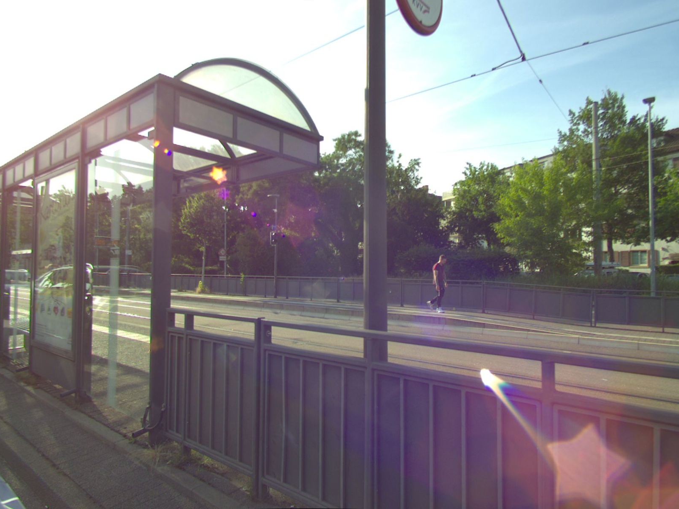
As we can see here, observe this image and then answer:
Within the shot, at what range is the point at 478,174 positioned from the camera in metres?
33.3

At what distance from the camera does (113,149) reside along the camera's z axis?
132 inches

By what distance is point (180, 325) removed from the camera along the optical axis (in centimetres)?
1128

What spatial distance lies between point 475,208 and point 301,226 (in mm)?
12405

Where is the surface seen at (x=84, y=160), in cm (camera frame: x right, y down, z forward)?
(-232, -83, 370)

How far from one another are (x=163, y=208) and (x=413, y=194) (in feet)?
107

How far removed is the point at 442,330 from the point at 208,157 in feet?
26.6

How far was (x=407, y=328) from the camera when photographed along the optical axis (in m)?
11.5

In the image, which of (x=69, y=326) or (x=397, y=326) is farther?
(x=397, y=326)

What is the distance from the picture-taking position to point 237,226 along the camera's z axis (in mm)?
51177

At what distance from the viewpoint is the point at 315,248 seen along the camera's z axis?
31774mm

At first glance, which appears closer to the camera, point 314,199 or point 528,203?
point 528,203

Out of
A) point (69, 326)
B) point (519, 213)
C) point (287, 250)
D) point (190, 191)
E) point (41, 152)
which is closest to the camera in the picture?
point (41, 152)

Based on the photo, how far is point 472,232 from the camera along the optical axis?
30732 mm

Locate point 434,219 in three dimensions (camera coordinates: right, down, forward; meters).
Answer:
(6.82, -2.48, 31.27)

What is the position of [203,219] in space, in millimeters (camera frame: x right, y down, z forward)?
(-6774, -1712, 20647)

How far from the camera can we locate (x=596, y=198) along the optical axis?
83.5 ft

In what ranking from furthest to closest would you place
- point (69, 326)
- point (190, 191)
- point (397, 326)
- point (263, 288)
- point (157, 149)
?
1. point (263, 288)
2. point (397, 326)
3. point (69, 326)
4. point (190, 191)
5. point (157, 149)

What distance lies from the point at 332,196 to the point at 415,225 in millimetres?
6605

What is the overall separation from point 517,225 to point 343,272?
13929 mm

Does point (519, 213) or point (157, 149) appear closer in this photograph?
point (157, 149)

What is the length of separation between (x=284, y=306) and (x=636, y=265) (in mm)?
44549

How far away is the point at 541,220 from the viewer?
2393 centimetres
